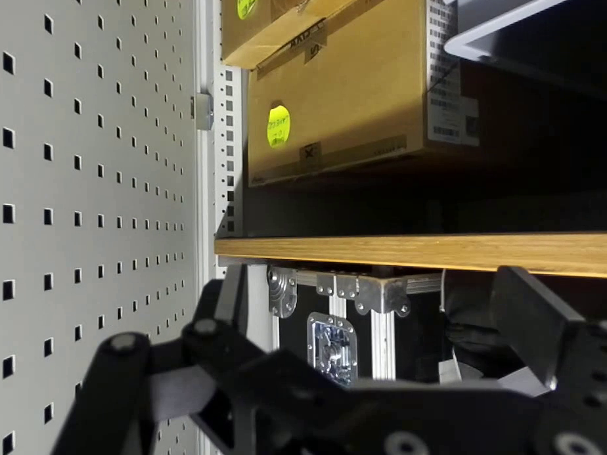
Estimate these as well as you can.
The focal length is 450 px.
Q: Looking at this photo, what's the depth of the black case at x=418, y=341?
A: 22.0 in
Q: I'm checking: the wooden shelf board at x=457, y=251 further than 8.5 in from the camera?
A: Yep
Q: For my depth test, please say which of the open door at x=30, y=178 and the recessed latch at x=333, y=350 is the farther object.
A: The recessed latch
Q: camera to the surface at x=354, y=260 distance pls
A: 16.9 in
